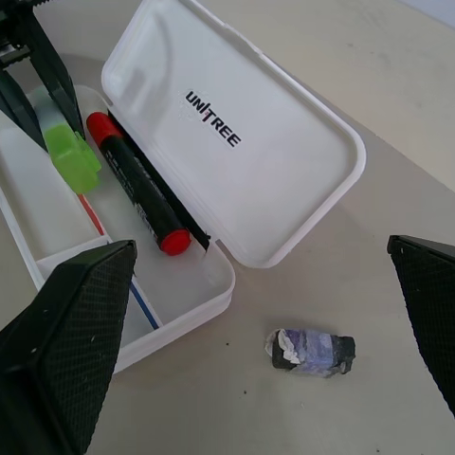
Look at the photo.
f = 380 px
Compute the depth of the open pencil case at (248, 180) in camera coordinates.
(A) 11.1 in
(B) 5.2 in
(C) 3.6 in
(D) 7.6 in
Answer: (D) 7.6 in
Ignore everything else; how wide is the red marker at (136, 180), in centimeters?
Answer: 1.6 cm
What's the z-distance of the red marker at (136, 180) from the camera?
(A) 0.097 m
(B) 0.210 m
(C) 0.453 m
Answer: (B) 0.210 m
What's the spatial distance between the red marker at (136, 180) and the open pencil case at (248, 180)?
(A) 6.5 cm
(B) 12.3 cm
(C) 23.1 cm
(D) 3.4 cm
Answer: (A) 6.5 cm
